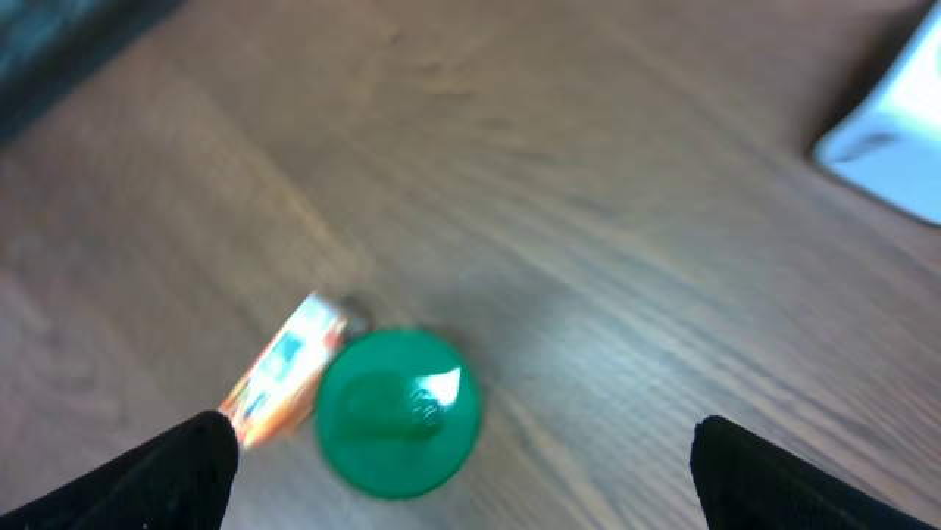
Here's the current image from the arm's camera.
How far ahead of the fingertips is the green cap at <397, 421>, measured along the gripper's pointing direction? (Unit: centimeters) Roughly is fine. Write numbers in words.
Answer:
Seven centimetres
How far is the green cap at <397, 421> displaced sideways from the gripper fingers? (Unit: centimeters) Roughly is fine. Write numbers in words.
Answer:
Left three centimetres
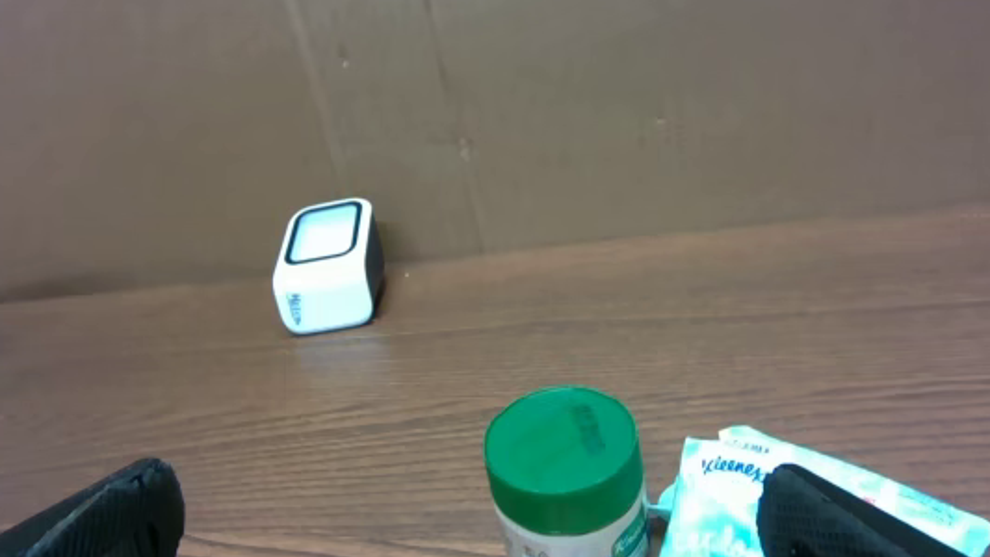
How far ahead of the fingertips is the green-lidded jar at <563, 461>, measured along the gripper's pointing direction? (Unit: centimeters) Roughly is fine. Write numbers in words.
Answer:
Eleven centimetres
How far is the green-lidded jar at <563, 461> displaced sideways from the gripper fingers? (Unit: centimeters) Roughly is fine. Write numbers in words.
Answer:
Right three centimetres
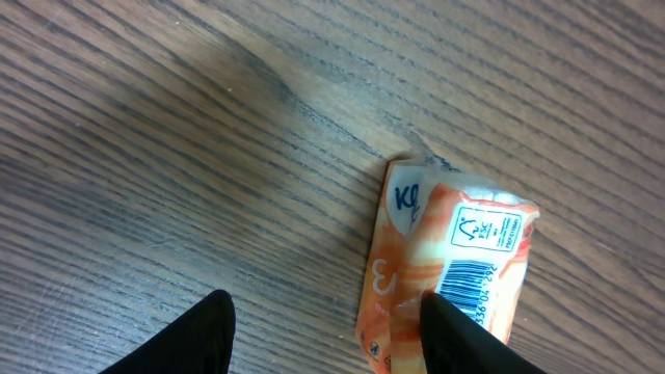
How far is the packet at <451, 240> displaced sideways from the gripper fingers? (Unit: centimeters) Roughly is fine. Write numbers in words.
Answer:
Right three centimetres
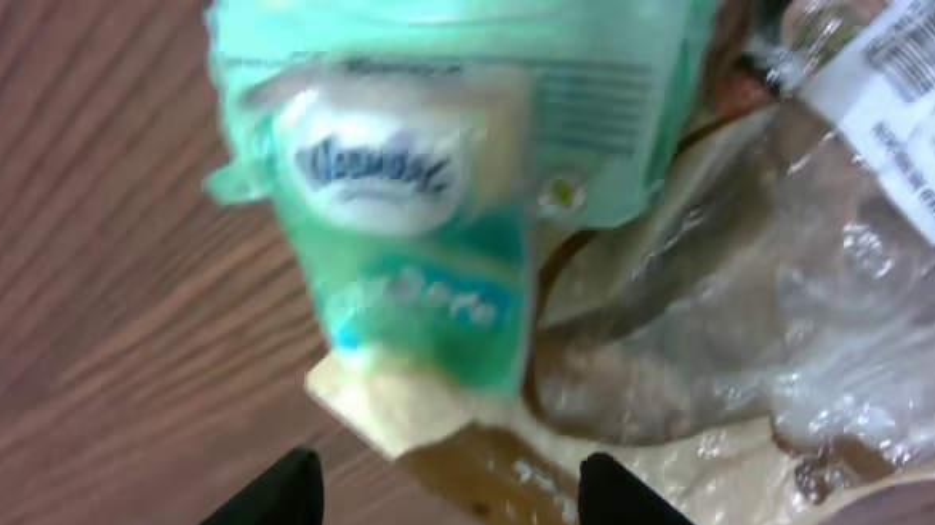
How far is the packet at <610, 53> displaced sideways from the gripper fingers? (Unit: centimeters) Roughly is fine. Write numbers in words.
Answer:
Right three centimetres
